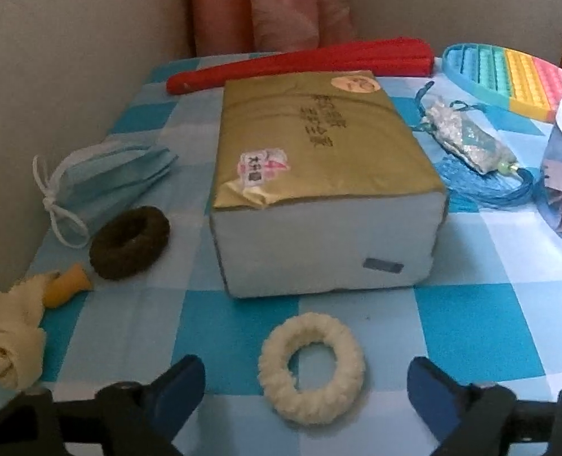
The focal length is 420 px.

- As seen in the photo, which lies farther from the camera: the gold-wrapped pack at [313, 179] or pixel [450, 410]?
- When the gold-wrapped pack at [313, 179] and pixel [450, 410] are compared by camera distance, the farther is the gold-wrapped pack at [313, 179].
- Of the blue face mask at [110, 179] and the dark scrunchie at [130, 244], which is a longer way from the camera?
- In this photo, of the blue face mask at [110, 179] and the dark scrunchie at [130, 244], the more distant one is the blue face mask.
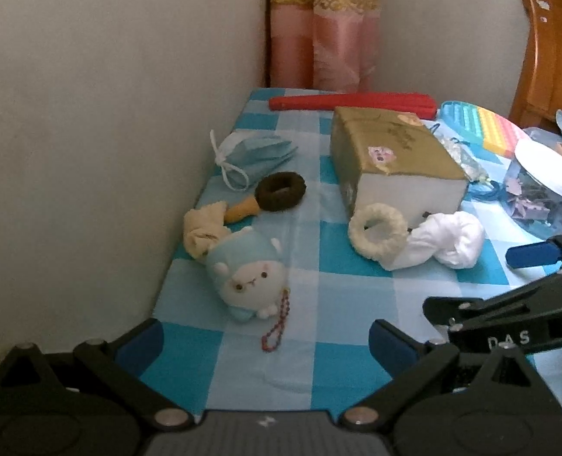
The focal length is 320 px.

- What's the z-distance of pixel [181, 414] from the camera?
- The distance between the lens and pixel [181, 414] is 0.059 m.
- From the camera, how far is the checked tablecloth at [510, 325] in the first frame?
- Seen from the camera, the checked tablecloth at [510, 325] in the first frame lies at a depth of 0.175 m.
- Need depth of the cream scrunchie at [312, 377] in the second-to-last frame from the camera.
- The estimated depth of the cream scrunchie at [312, 377] in the second-to-last frame from the camera is 0.164 m.
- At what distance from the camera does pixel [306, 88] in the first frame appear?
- The camera depth at pixel [306, 88] in the first frame is 0.229 m.
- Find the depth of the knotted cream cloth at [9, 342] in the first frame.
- The knotted cream cloth at [9, 342] in the first frame sits 0.153 m from the camera.
